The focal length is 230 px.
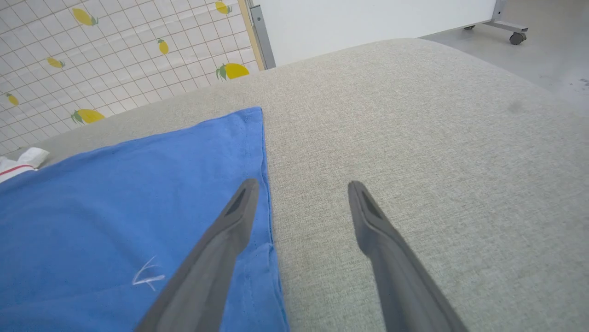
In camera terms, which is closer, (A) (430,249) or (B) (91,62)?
(A) (430,249)

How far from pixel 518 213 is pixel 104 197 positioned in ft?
1.101

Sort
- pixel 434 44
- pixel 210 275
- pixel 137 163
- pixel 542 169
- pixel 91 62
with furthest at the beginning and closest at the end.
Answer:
pixel 91 62 > pixel 434 44 > pixel 137 163 > pixel 542 169 > pixel 210 275

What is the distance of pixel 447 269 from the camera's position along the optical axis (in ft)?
0.430

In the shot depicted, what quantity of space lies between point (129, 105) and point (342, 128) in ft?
3.114

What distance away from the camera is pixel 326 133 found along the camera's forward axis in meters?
0.226

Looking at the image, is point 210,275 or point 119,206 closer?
point 210,275

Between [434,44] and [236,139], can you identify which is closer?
[236,139]

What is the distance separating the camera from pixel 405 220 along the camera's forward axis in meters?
0.153

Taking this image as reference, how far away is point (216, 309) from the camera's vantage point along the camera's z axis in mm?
66

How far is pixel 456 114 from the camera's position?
21.9cm

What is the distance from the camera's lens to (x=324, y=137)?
8.71 inches

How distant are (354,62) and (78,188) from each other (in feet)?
1.248

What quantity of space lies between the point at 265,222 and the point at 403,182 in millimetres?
107

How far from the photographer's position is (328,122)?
0.238m

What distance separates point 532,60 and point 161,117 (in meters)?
1.385

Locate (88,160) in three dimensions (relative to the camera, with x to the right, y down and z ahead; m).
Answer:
(-0.243, -0.005, 0.259)

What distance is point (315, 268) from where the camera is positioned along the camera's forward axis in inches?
5.60

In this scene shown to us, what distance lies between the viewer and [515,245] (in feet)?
0.435

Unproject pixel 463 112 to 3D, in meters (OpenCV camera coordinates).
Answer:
(0.164, -0.051, 0.219)

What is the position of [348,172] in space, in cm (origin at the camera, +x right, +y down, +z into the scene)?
(4.3, 0.6, 18.7)

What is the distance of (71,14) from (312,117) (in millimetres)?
899

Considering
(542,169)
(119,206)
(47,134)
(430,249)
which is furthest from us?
(47,134)
